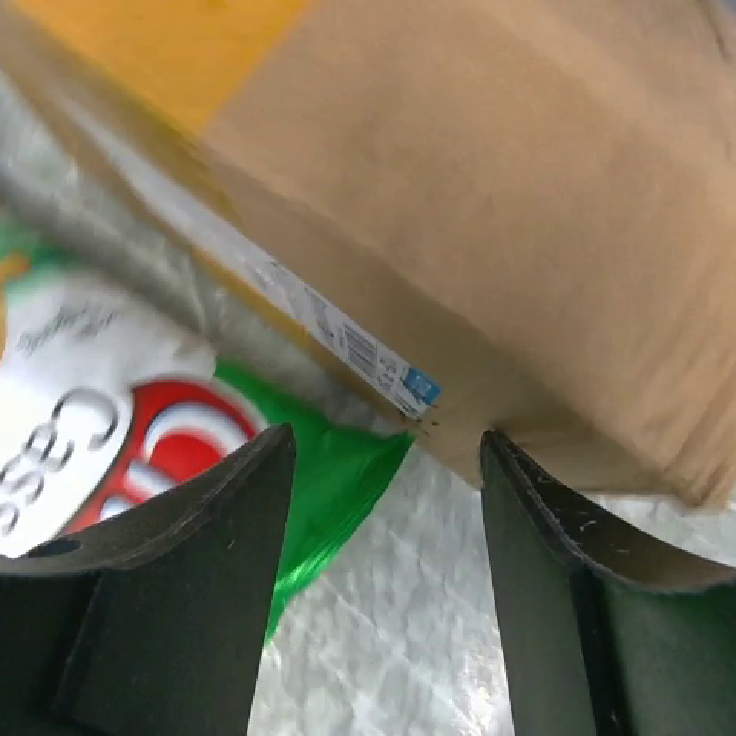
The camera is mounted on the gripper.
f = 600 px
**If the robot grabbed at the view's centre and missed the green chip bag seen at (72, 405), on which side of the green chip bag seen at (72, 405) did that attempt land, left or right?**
Right

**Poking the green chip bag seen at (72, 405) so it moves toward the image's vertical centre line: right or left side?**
Left

